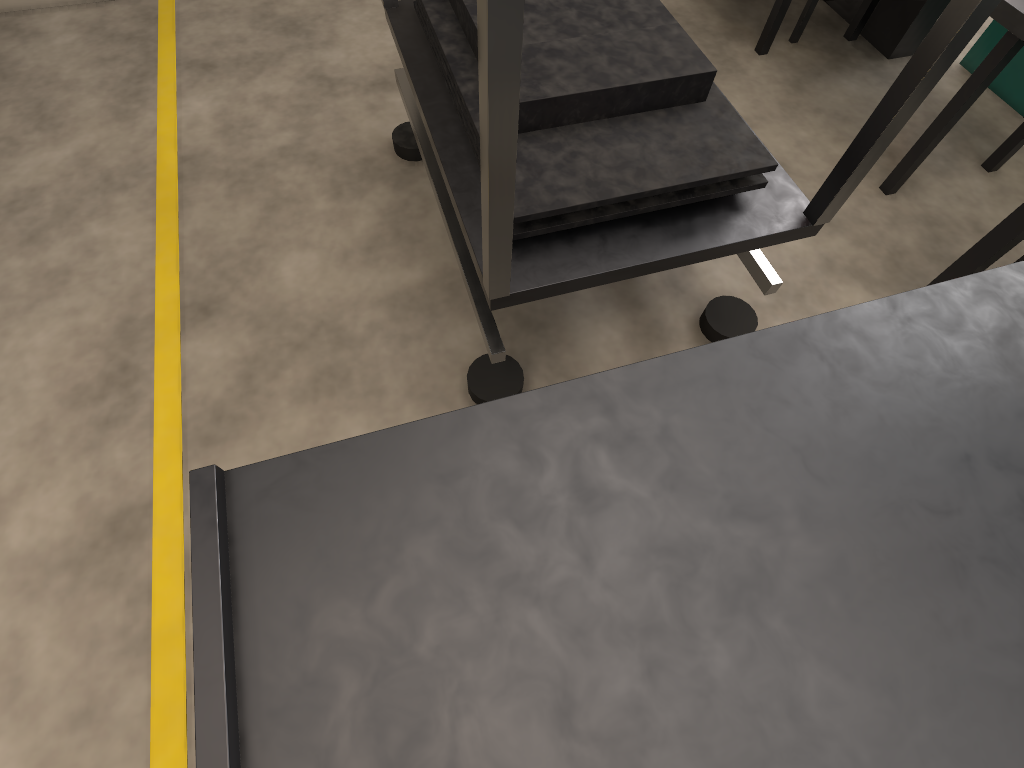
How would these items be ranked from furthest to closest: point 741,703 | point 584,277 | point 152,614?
1. point 152,614
2. point 584,277
3. point 741,703

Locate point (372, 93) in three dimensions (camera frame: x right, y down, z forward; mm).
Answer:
(-640, -1332, 2352)

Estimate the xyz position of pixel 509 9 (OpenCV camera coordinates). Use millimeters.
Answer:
(-3, -474, 649)

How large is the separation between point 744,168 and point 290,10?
8.615 feet

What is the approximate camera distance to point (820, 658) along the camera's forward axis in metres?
0.555

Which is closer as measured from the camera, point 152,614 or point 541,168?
point 541,168

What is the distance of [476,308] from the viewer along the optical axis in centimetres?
143.3

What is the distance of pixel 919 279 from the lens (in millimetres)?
1938

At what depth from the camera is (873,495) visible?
64.3 centimetres

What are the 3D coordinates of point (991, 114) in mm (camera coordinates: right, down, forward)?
(2284, -1284, 2443)

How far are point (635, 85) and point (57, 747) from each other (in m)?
2.066

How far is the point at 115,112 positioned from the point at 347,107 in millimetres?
989

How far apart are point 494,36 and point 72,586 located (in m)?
1.633

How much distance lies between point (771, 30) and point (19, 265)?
3.357 m

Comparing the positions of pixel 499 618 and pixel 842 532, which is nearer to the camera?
pixel 499 618

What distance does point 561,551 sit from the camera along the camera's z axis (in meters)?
0.598

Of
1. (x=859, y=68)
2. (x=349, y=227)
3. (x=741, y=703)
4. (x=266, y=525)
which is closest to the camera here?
(x=741, y=703)

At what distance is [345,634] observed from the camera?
0.549 metres

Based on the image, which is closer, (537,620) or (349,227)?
(537,620)

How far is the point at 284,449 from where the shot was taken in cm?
153.3

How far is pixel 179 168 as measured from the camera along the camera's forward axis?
6.818 feet

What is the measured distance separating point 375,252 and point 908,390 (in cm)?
167.0

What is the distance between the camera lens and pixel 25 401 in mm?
1576
